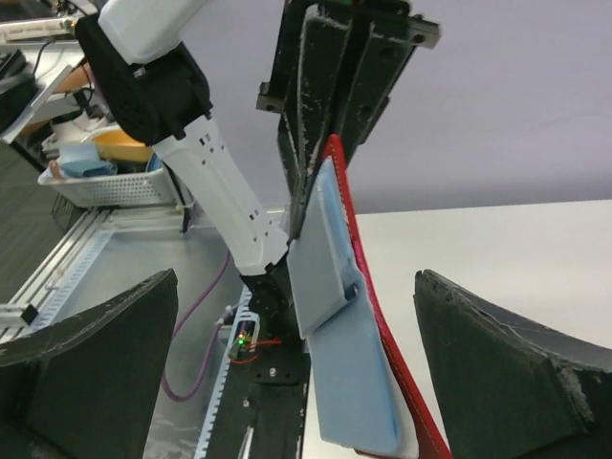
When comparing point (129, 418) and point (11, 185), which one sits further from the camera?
point (11, 185)

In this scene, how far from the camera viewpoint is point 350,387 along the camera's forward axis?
0.632 feet

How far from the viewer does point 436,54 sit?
2.148ft

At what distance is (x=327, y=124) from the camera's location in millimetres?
222

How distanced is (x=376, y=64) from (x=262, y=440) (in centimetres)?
45.5

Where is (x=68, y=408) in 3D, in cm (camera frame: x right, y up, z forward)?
(-4.6, -3.5, 7.8)

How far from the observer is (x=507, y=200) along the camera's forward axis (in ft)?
2.645

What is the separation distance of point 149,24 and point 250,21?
329 millimetres

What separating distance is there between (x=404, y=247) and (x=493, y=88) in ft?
0.979

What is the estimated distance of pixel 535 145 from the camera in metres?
0.731

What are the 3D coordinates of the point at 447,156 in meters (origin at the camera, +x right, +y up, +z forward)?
(0.259, 0.134, 0.763)

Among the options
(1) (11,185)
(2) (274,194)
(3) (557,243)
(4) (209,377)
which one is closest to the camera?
(4) (209,377)

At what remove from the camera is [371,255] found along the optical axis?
72.0 centimetres

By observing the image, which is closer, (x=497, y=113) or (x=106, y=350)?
(x=106, y=350)

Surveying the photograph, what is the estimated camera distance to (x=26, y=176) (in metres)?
3.015

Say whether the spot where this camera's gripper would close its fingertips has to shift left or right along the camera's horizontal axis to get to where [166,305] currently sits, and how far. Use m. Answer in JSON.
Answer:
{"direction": "left", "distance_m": 0.042}

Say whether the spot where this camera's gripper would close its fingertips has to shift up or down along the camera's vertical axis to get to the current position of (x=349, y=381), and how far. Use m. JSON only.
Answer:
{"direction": "down", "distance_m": 0.054}

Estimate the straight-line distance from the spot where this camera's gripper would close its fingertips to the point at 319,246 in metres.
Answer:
0.058

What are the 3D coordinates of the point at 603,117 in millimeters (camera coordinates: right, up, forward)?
(492, 186, 686)

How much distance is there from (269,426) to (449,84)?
0.584 meters

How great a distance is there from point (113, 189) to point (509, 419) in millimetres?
968

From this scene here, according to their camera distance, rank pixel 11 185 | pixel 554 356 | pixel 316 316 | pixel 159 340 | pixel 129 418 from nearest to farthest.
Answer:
pixel 554 356 → pixel 129 418 → pixel 159 340 → pixel 316 316 → pixel 11 185

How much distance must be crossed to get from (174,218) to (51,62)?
399 millimetres

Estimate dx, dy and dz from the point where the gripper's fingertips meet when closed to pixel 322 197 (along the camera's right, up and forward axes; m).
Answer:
(0.012, 0.033, 0.053)

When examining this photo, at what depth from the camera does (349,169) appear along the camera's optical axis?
0.807m

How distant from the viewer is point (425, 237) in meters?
0.734
